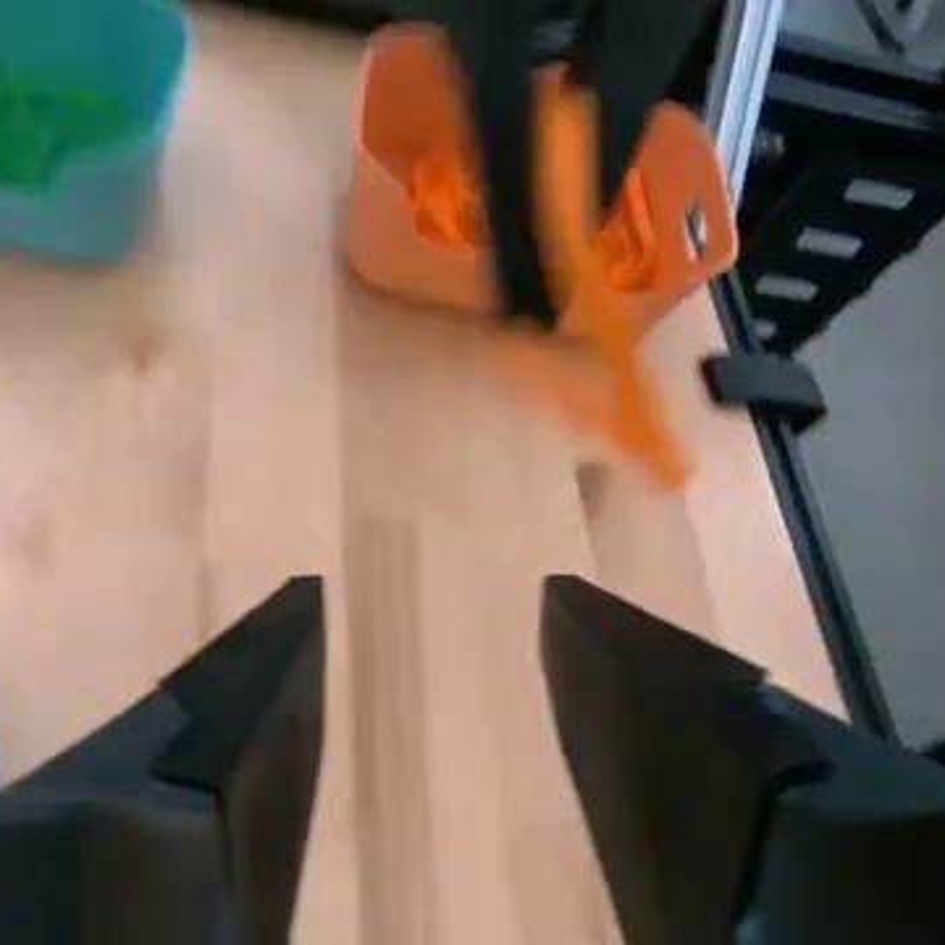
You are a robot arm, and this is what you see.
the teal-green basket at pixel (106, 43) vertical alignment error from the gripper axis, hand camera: 104 mm up
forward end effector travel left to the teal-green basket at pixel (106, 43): 278 mm
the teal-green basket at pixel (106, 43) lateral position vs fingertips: 110 mm to the left
